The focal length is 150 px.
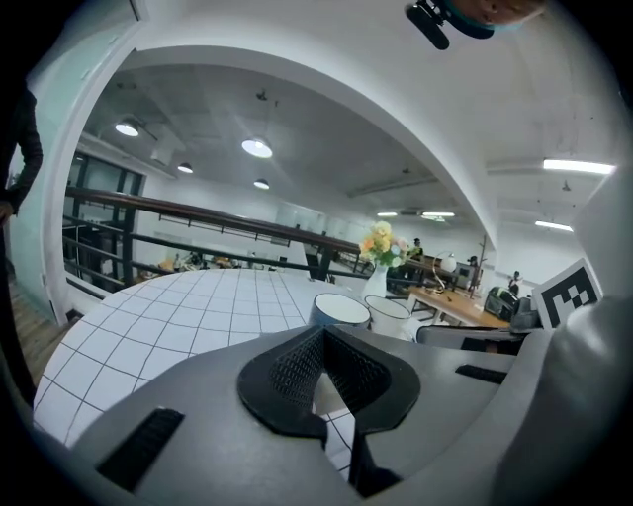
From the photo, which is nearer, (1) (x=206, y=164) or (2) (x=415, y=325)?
(2) (x=415, y=325)

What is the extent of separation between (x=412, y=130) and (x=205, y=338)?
72.68 inches

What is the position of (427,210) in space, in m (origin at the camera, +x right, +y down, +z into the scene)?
(3.972, -1.555, 4.747)

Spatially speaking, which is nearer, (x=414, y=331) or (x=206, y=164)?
(x=414, y=331)

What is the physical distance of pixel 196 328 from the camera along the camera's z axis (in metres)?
0.23

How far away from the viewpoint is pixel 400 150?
2.70 m

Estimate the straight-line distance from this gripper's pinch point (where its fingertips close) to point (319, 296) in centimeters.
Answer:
8.9

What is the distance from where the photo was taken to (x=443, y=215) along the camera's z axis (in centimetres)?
429.2

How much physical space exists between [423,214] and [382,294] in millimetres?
5552

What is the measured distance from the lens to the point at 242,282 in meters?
0.51

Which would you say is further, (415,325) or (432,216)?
(432,216)

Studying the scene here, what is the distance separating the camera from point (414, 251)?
22.12 inches

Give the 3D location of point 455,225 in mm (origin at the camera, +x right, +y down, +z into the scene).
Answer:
(4861, -942, 4275)

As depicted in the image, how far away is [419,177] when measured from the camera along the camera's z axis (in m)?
3.36

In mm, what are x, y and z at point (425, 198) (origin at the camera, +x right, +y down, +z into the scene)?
(3513, -1797, 4238)

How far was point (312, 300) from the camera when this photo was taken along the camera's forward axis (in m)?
0.53

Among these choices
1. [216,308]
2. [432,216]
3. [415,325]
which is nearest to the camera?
[216,308]

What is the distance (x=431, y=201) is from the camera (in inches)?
166.95

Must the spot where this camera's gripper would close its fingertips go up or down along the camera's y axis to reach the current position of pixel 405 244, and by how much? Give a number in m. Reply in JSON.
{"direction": "up", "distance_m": 0.082}

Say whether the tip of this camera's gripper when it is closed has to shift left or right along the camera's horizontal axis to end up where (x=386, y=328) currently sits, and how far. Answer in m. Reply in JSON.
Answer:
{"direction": "right", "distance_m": 0.082}

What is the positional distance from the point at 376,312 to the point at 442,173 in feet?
6.91

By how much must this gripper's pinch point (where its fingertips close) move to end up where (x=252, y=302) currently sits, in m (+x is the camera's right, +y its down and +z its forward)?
(-0.202, 0.093, 0.287)

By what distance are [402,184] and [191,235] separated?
7.20 metres

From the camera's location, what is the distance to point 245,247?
515.2 cm

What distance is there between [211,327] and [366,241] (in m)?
0.54

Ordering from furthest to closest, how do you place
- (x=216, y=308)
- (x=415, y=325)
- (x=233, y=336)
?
(x=415, y=325) → (x=216, y=308) → (x=233, y=336)

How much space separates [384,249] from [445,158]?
71.44 inches
